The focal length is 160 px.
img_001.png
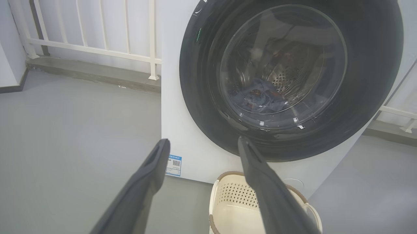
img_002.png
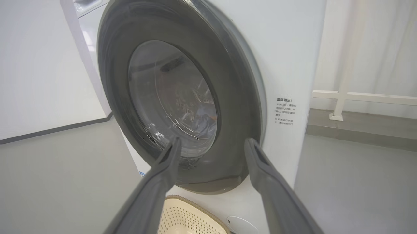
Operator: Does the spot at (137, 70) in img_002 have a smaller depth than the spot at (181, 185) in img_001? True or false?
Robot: True.
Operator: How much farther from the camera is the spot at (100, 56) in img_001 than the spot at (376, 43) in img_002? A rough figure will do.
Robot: 472 mm.
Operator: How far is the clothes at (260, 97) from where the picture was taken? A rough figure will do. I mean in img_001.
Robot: About 545 mm.
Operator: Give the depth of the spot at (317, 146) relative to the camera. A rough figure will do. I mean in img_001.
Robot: About 422 mm.
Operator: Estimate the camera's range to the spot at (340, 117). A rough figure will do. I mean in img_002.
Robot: About 1001 mm.
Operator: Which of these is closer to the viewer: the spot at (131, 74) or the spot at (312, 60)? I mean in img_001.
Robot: The spot at (312, 60).
